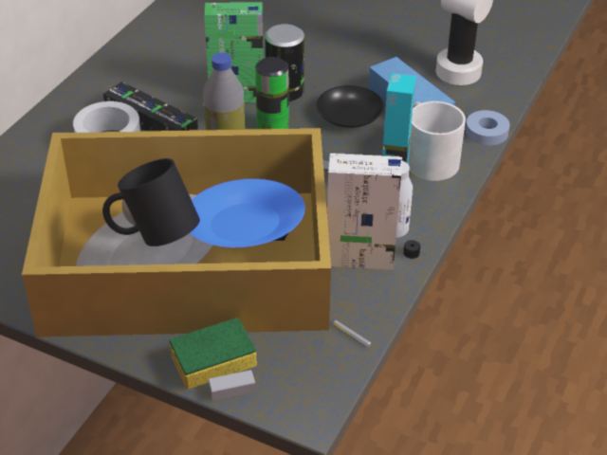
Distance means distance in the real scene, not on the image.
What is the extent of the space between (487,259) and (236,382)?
4.972 ft

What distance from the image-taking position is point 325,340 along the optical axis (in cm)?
150.4

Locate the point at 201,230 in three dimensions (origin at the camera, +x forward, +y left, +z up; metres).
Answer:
(1.532, 0.142, -0.005)

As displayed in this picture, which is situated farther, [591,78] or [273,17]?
[591,78]

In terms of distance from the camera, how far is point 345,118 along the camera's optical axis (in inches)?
73.57

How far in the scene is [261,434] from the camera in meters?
1.40

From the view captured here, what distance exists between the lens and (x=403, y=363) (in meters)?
2.57

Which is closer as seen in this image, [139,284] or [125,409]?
[139,284]

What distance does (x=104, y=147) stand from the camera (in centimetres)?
165.1

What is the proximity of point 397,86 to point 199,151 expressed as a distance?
31.3 cm

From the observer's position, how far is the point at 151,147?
1.65 metres

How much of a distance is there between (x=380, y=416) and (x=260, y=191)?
1.00 meters

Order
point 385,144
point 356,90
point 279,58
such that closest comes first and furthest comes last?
point 385,144 < point 279,58 < point 356,90

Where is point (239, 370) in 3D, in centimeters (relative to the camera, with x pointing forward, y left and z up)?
(145.7, 8.5, -18.9)

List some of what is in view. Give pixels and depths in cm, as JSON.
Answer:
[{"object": "can", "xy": [271, 93], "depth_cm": 176.2}, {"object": "box", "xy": [236, 39], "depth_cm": 182.0}]

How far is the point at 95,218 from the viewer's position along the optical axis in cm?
168.0

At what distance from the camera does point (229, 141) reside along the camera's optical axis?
1652 mm

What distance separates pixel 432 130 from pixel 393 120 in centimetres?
18.9
